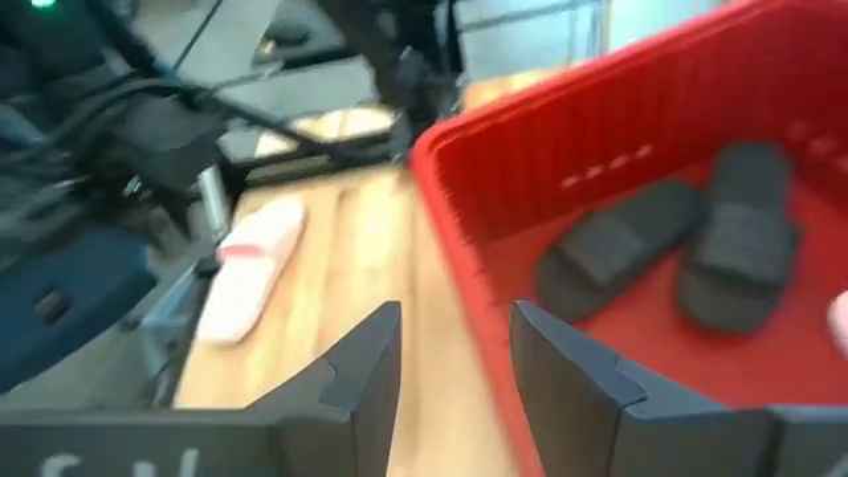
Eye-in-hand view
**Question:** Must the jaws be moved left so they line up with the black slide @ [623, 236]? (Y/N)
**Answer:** N

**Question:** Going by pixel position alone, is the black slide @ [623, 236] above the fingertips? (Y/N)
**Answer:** Y

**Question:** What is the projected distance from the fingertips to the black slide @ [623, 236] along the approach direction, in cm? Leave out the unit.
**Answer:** 35.0

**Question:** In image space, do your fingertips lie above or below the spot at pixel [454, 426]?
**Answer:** above

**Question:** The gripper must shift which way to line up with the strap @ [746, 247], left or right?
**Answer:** right

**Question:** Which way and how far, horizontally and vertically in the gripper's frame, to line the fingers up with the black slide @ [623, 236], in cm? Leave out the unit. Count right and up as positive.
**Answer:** (21.5, -10.6)

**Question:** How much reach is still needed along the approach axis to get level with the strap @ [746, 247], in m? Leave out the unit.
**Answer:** 0.293

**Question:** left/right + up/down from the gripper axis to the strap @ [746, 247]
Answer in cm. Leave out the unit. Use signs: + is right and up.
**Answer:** (31.1, -9.6)

